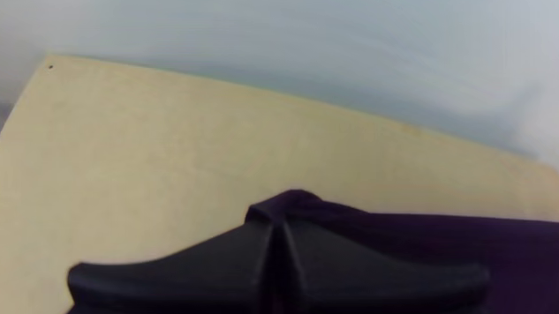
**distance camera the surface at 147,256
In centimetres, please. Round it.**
It's roughly 27 cm from the lens.

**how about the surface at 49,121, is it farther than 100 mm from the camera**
Yes

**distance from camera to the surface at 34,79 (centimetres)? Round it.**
Its depth is about 32 cm.

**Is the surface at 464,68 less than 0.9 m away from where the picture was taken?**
Yes

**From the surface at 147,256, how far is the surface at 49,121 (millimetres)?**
My estimate is 214 mm.

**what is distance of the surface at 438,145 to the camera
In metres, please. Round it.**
That's 0.47 m.

